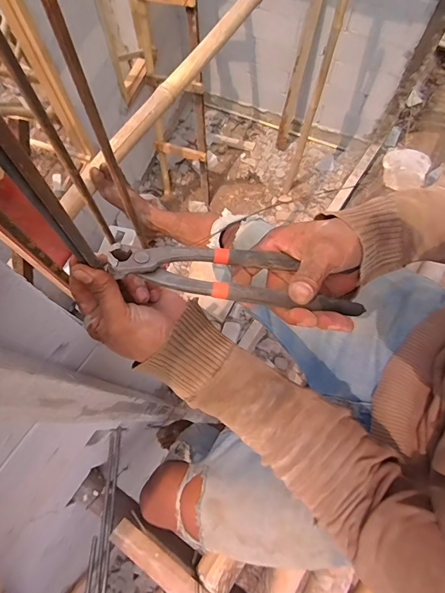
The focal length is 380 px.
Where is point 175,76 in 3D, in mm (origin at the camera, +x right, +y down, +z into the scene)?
(-126, -590, 1016)

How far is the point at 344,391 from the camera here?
20.55 inches

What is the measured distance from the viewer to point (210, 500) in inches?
20.71

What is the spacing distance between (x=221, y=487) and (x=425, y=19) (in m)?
2.642

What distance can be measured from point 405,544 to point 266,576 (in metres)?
0.338

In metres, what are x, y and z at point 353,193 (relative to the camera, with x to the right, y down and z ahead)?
(0.942, -0.740, 2.721)

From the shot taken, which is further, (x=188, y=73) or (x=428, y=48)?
(x=428, y=48)

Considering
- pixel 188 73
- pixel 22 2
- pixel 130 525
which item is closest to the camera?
pixel 130 525

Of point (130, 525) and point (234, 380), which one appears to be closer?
point (234, 380)

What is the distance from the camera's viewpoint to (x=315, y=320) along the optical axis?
1.044 ft

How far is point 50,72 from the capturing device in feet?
5.667

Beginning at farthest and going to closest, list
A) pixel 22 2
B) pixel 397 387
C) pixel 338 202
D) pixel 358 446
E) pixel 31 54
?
pixel 338 202 → pixel 31 54 → pixel 22 2 → pixel 397 387 → pixel 358 446

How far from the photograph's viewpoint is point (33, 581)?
108.4 centimetres

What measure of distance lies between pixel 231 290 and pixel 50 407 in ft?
0.534

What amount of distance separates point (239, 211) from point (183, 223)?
2.093m

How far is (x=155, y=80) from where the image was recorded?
2.324 metres

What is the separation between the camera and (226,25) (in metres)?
1.111

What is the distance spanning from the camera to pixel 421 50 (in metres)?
2.247

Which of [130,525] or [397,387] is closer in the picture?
[397,387]

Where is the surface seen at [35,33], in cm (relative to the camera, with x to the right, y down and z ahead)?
(-78.0, -109.4, 157.2)

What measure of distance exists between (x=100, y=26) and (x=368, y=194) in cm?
182.5

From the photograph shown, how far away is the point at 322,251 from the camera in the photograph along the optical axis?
0.313 metres

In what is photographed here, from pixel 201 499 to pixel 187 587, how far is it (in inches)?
5.51
